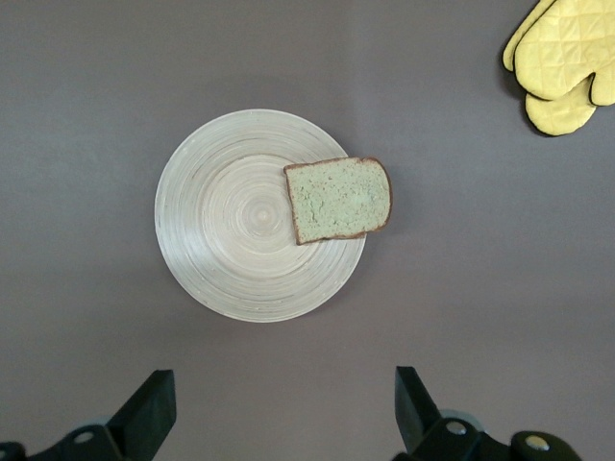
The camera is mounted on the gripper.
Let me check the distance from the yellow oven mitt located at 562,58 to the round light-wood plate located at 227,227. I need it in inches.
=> 21.0 in
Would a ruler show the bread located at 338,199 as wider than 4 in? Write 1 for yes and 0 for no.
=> 1
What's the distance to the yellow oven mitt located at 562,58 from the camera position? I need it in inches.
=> 20.3 in
